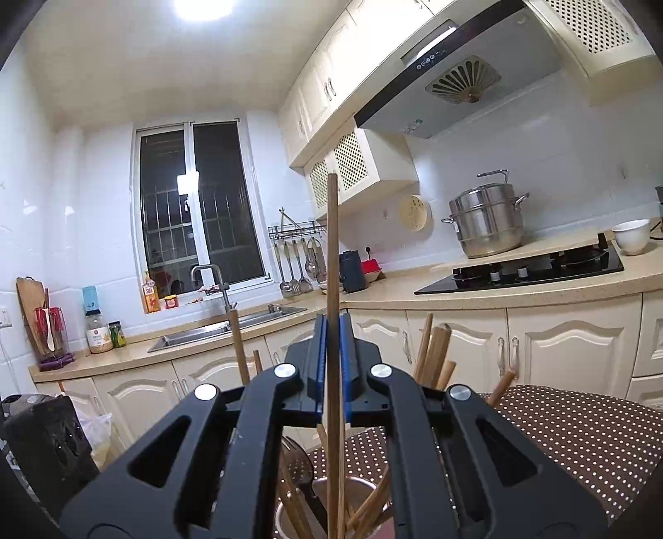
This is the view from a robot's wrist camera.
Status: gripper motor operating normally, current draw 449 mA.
Q1. What's the z-distance of the steel steamer pot near x=485, y=224 from the camera?
A1. Estimated at 79 centimetres.

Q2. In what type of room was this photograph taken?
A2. The photograph was taken in a kitchen.

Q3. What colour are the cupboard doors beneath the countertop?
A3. The cupboard doors are cream-coloured.

Q4. If you measured straight from the black hob near x=522, y=274 to the steel steamer pot near x=485, y=224 with a ruler, what would you get?
A4. I get 25 centimetres.

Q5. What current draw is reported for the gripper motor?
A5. The reported current draw is 449 mA.

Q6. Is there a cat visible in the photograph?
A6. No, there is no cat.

Q7. The surface at x=452, y=355 nearer to the lens than the black hob near x=522, y=274? Reply YES or NO.
A7. NO

